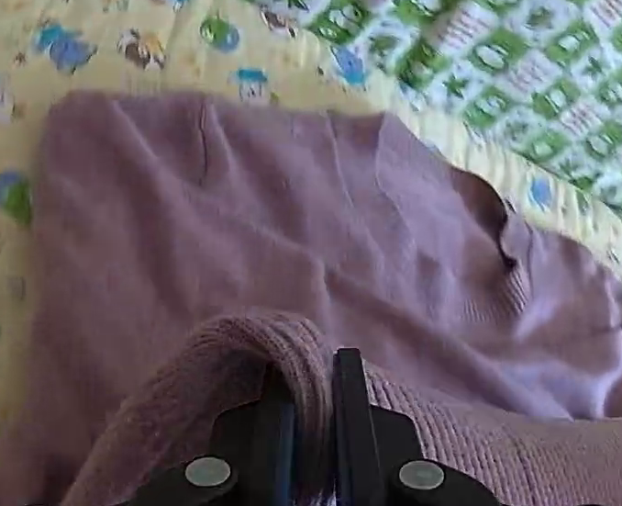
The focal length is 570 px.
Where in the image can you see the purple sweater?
[327,244]

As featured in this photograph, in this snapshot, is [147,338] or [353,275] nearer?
[147,338]

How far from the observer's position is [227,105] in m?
0.328

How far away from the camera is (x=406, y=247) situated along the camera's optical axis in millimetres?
365

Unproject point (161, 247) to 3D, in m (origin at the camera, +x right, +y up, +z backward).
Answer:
(-0.071, 0.002, -0.264)

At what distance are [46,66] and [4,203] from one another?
8.8 cm

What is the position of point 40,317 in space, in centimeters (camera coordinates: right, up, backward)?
(-12.0, -3.0, -23.0)

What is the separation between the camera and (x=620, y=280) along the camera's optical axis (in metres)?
0.524

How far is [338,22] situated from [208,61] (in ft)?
0.380

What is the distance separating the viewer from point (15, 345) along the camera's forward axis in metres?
0.229

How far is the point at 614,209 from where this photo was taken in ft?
1.809

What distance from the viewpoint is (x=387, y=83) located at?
0.430 meters

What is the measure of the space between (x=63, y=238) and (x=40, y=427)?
0.086 metres

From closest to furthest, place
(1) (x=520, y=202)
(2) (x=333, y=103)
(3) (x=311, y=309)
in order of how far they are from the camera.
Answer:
(3) (x=311, y=309), (2) (x=333, y=103), (1) (x=520, y=202)

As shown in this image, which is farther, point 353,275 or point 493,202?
point 493,202

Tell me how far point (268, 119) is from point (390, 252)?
112 millimetres

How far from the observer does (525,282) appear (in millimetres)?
409

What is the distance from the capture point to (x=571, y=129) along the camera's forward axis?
469 millimetres
